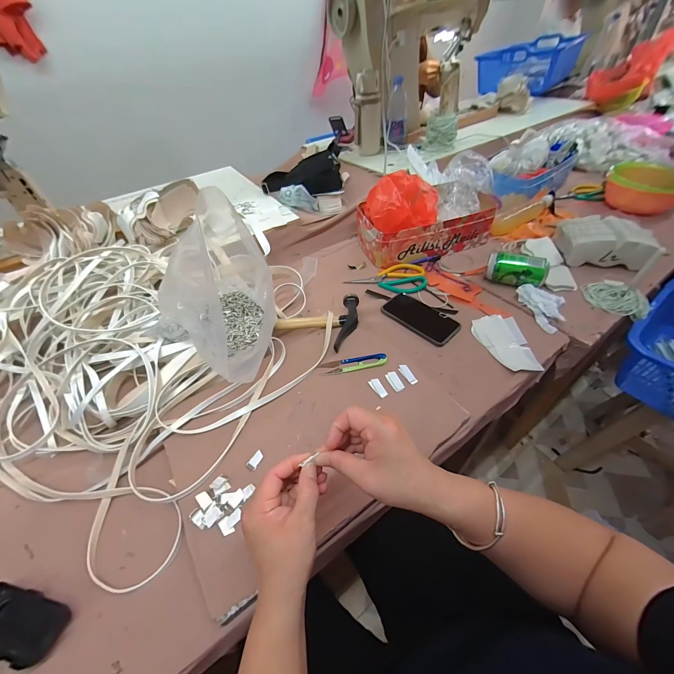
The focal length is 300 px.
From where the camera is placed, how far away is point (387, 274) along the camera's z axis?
2.376 feet

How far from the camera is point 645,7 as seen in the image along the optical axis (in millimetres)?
1302

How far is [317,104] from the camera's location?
175.7 centimetres

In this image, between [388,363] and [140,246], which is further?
[140,246]

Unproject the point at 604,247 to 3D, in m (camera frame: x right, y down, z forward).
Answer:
(0.561, -0.187, 0.632)

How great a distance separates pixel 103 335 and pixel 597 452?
1446 mm

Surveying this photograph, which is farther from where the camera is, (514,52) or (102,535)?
(514,52)

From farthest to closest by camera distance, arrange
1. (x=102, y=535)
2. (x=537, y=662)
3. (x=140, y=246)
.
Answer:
(x=140, y=246) > (x=537, y=662) > (x=102, y=535)

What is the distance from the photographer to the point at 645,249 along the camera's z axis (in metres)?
0.596

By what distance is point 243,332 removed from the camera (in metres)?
0.558

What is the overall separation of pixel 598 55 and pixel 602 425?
1639 mm

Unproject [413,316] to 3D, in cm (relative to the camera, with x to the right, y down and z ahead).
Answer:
(15.9, -4.2, 63.0)

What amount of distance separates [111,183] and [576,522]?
2.383 metres

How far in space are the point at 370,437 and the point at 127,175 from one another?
2259 millimetres

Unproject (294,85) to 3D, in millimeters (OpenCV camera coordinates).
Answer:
(-277, -1630, 1956)

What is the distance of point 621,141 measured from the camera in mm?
960

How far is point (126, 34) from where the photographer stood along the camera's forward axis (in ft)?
4.817

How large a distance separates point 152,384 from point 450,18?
147.1 centimetres

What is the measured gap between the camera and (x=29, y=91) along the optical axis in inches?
52.65

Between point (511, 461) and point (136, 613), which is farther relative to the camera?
point (511, 461)

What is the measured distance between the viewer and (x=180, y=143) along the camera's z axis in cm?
192.9

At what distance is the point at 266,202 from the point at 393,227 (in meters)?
0.385

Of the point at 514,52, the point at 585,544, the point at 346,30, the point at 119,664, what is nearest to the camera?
the point at 585,544
